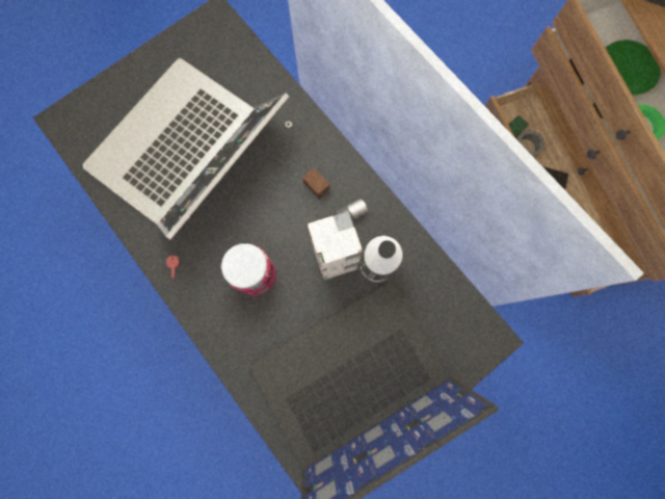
deeper of the bottle @ (380,259) and the block @ (316,183) ... The block.
depth order the laptop @ (177,145) vs the jar @ (248,269) - farther ... The laptop.
Euclidean the block @ (316,183)–the jar @ (248,269) ... 24.2 centimetres.
